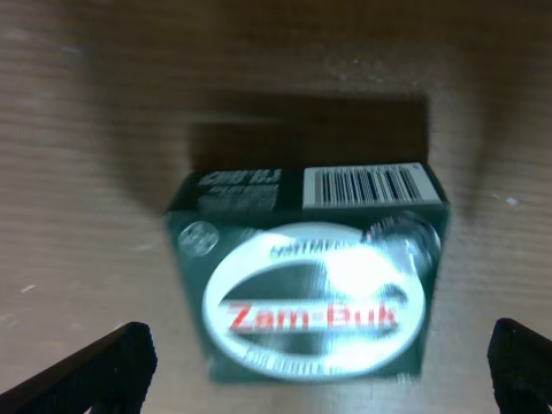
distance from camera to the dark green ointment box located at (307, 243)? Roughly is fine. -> 0.08 metres or so.
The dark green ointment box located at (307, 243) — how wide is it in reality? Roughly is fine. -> I'd put it at 0.06 metres.
